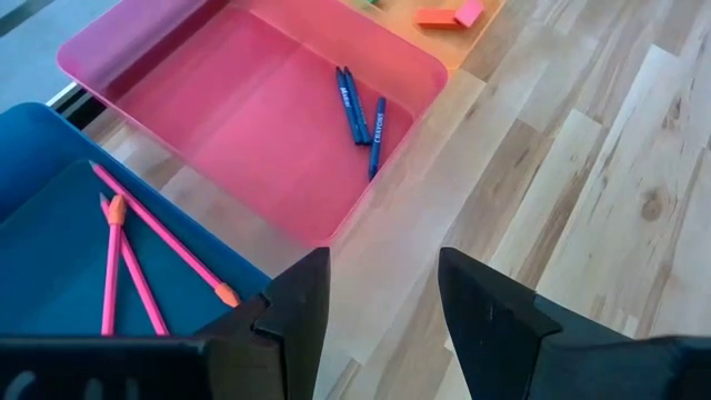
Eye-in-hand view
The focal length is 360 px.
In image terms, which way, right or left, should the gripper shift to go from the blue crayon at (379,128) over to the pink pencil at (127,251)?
left

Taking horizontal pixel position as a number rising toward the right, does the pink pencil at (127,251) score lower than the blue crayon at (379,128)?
yes

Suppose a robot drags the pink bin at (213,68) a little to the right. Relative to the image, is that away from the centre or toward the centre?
toward the centre

